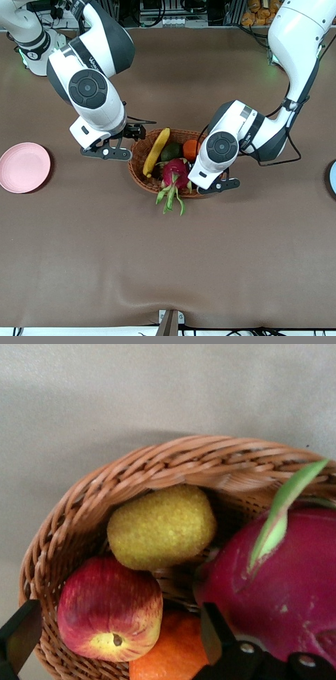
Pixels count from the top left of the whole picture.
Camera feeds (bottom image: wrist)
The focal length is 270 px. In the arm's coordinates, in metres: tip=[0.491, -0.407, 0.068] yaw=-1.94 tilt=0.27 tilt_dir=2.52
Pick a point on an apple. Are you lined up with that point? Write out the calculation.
Apple: at (110, 609)
Spot straight below the gripper: (121, 617)
Gap right in the picture ≈ -0.006 m
Gap up in the picture ≈ 0.008 m
Picture right, in the arm's axes = (cos(yaw), sin(yaw)) = (cos(-1.94), sin(-1.94)) = (-0.361, -0.933)
Picture up, in the arm's axes = (-sin(yaw), cos(yaw)) = (0.933, -0.361)
Move = gap right × picture right + gap up × picture up = -0.006 × (-0.361, -0.933) + 0.008 × (0.933, -0.361) = (0.010, 0.003) m
Target = tip + move = (0.491, -0.407) + (0.010, 0.003) = (0.501, -0.404) m
Length of the move = √(0.010² + 0.003²) = 0.010 m
Lined up (within 0.02 m)? 0.010 < 0.02, so yes
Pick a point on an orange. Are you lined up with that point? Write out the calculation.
Orange: at (175, 657)
Spot straight below the gripper: (121, 617)
Gap right in the picture ≈ 0.034 m
Gap up in the picture ≈ -0.040 m
Picture right, in the arm's axes = (cos(yaw), sin(yaw)) = (cos(-1.94), sin(-1.94)) = (-0.361, -0.933)
Picture up, in the arm's axes = (-sin(yaw), cos(yaw)) = (0.933, -0.361)
Move = gap right × picture right + gap up × picture up = 0.034 × (-0.361, -0.933) + (-0.040) × (0.933, -0.361) = (-0.050, -0.017) m
Target = tip + move = (0.491, -0.407) + (-0.050, -0.017) = (0.441, -0.424) m
Length of the move = √((-0.050)² + (-0.017)²) = 0.053 m
Lined up (within 0.02 m)? 0.053 ≥ 0.02, so no
